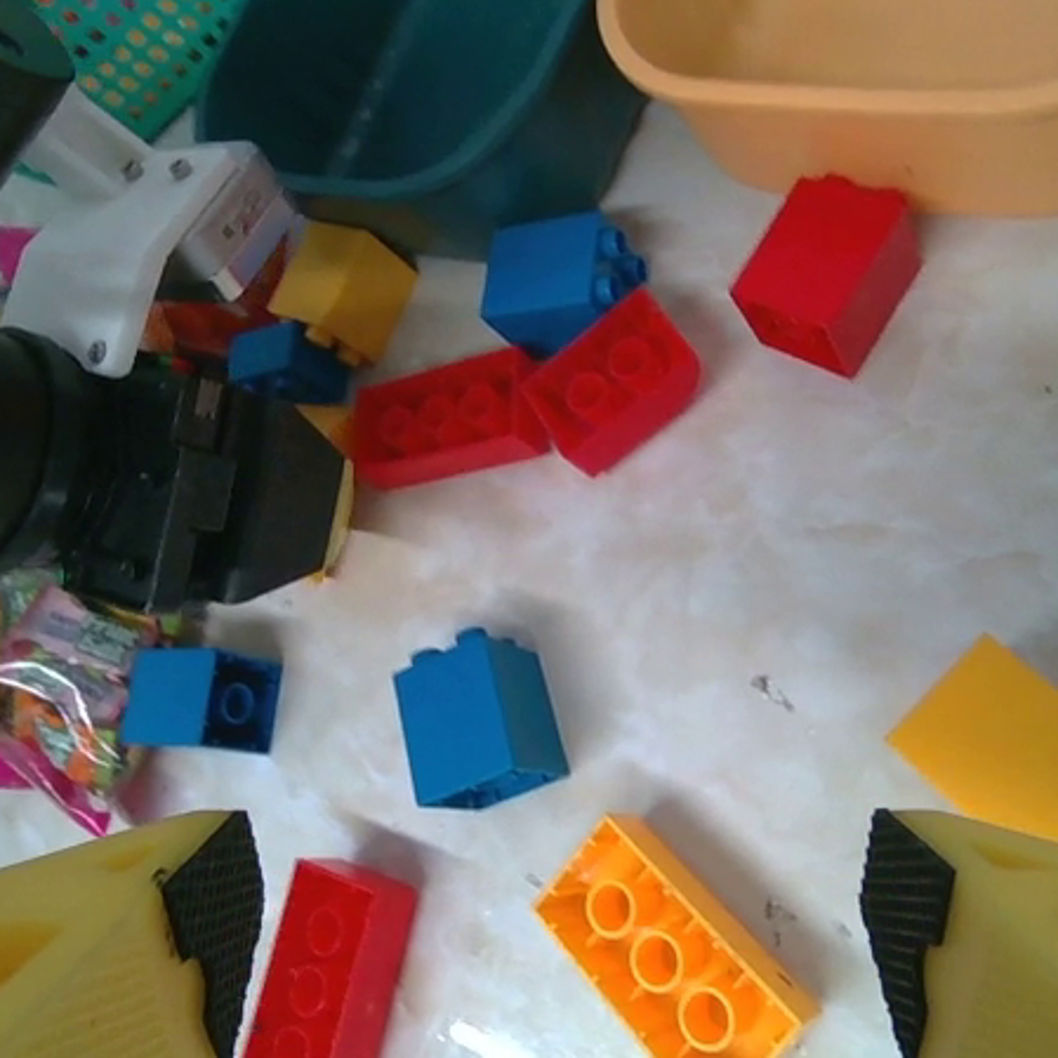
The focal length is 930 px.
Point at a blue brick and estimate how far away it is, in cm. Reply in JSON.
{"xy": [194, 698], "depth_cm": 29.8}
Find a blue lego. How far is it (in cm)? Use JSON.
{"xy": [472, 698], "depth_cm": 24.9}
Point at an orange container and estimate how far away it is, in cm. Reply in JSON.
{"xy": [969, 71], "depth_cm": 26.7}
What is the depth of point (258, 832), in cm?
30.8
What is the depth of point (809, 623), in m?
0.244
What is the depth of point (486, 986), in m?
0.255
